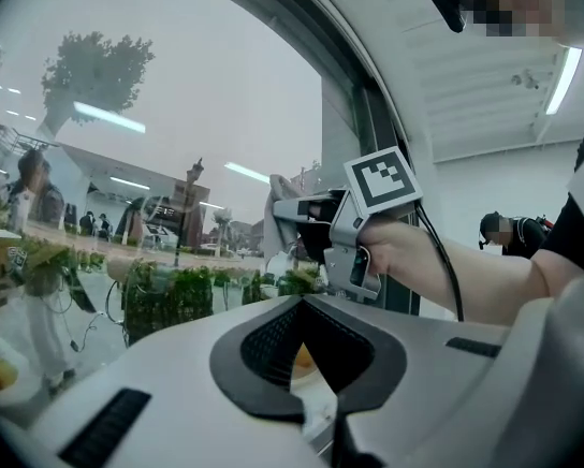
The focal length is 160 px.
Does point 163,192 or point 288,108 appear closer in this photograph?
point 163,192

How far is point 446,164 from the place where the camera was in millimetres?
1754

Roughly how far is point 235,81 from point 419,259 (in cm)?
71.2

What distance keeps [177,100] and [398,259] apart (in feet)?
2.000

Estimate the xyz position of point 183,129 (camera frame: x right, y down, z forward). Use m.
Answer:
(-0.297, -0.273, 0.336)

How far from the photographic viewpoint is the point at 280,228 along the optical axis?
23.9 cm

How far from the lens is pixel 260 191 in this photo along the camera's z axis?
0.514 metres

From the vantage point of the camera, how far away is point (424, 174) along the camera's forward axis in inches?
51.35

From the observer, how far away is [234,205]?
456 millimetres

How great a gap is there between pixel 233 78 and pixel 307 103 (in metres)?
0.411

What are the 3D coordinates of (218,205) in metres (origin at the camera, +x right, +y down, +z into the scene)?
(-0.204, -0.076, 0.424)

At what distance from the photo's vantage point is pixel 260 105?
49.5cm

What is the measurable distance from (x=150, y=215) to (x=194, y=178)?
0.143 meters

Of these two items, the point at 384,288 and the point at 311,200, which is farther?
the point at 384,288

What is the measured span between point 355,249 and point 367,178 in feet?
0.247

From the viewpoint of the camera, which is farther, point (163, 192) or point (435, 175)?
point (435, 175)

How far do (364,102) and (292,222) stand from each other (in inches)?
49.51

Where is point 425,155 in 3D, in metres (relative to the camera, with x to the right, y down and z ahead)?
(1.434, -0.818, 1.295)

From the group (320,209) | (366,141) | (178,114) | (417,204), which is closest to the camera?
(417,204)

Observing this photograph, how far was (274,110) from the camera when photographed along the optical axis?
54.0 centimetres

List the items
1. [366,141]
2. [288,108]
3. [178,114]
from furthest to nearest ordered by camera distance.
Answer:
[366,141], [288,108], [178,114]

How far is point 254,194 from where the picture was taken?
50.2 centimetres

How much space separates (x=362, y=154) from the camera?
2.880 ft
